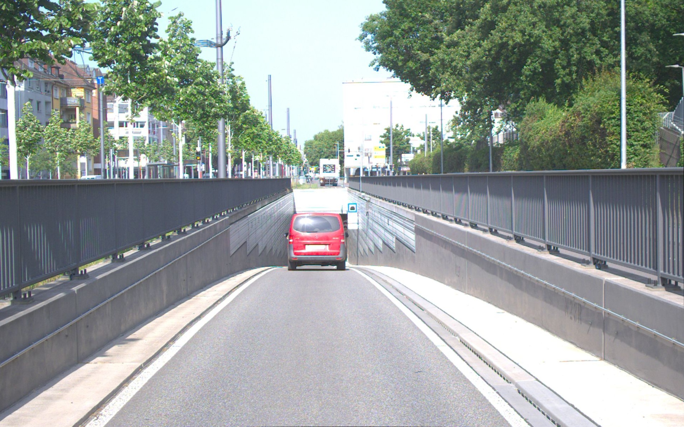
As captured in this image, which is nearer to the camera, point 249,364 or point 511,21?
point 249,364

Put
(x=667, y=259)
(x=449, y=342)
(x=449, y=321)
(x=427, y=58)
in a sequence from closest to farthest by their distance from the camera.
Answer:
(x=667, y=259) < (x=449, y=342) < (x=449, y=321) < (x=427, y=58)

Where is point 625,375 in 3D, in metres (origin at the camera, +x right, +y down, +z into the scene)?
(2.41, 1.39, 10.27)

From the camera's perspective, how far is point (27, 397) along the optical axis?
905cm

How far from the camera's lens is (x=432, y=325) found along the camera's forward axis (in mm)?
15377

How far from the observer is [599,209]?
12675mm

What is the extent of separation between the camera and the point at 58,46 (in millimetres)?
15492

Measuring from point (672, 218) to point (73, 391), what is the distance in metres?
5.00

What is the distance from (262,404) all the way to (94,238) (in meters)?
4.46

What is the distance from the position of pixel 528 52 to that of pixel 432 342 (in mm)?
47196

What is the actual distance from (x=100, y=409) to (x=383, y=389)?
2.38m

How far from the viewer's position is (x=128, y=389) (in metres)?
9.84

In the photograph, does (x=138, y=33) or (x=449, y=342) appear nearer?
(x=449, y=342)

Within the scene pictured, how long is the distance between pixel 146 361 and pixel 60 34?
6.65m

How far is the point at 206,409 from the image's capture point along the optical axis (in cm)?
898

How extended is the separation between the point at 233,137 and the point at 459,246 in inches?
1145

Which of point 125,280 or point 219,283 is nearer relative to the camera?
point 125,280

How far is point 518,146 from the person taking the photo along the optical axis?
2497 inches

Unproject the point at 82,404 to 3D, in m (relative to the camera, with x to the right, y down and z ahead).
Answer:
(-1.87, 1.41, 8.85)

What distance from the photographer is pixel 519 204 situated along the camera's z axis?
18.0 metres

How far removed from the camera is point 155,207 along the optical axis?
693 inches

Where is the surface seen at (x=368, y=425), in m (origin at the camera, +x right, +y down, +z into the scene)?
(0.20, 1.46, 8.28)

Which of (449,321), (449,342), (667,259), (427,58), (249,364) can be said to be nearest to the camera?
(667,259)
